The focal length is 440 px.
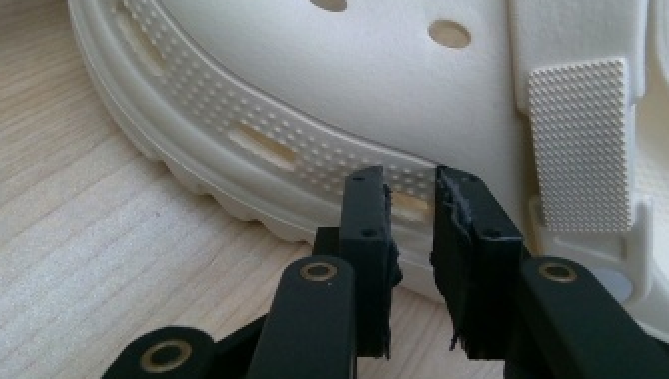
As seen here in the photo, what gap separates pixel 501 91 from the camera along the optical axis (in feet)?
0.319

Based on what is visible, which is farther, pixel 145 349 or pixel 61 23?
pixel 61 23

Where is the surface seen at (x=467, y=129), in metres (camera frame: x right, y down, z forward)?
(0.031, -0.014, 0.101)

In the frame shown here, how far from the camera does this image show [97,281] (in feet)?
0.409

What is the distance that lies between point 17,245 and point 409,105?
0.363 feet

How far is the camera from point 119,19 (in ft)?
0.358

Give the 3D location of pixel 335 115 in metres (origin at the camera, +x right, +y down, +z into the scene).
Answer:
(0.000, -0.017, 0.103)

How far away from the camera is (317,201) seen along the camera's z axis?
0.113 meters

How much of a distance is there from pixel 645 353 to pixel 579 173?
50mm

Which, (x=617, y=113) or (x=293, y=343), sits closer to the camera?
(x=293, y=343)

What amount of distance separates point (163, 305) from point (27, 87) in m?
0.077

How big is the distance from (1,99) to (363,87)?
0.354 feet

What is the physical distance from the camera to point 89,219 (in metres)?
0.129

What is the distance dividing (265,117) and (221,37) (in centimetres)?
2.1

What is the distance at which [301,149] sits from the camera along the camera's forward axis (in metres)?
0.106

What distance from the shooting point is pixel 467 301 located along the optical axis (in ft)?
0.253

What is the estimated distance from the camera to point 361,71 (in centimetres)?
10.3

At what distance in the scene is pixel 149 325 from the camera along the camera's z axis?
0.125 m

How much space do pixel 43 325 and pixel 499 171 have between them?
0.405 ft

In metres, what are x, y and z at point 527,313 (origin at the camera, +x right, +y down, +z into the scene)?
(0.031, 0.020, 0.067)

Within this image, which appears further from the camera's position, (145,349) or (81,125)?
(81,125)

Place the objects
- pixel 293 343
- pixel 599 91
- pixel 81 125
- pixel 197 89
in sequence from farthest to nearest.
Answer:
pixel 81 125, pixel 197 89, pixel 599 91, pixel 293 343

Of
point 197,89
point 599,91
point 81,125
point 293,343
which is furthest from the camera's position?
point 81,125
